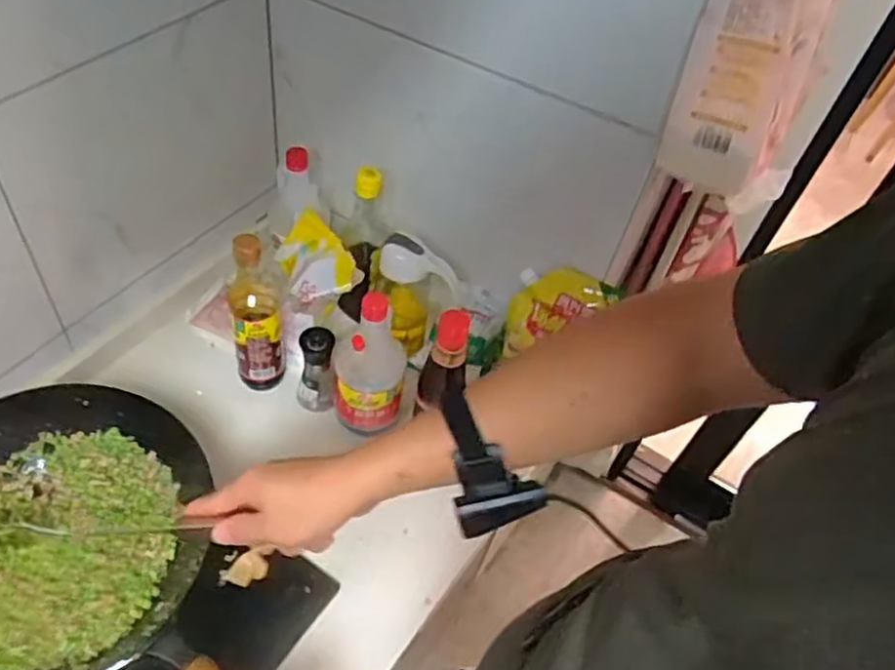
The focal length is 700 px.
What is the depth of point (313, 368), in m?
0.877
